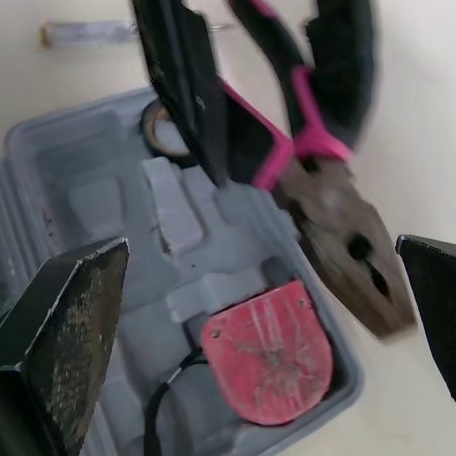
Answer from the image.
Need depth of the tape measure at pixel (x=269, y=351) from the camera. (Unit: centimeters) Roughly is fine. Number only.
19

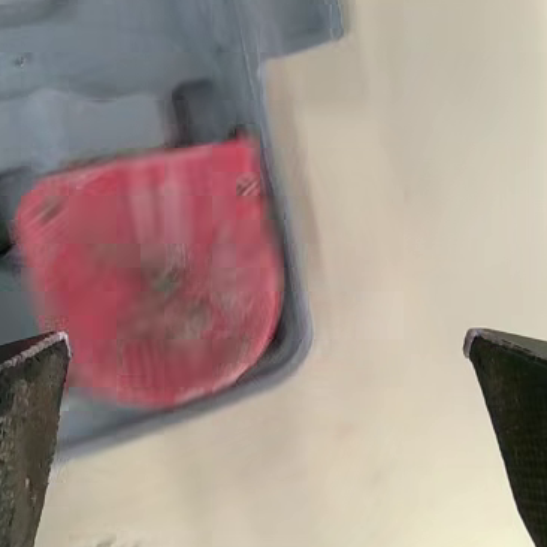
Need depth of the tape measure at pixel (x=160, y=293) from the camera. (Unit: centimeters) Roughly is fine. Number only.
14

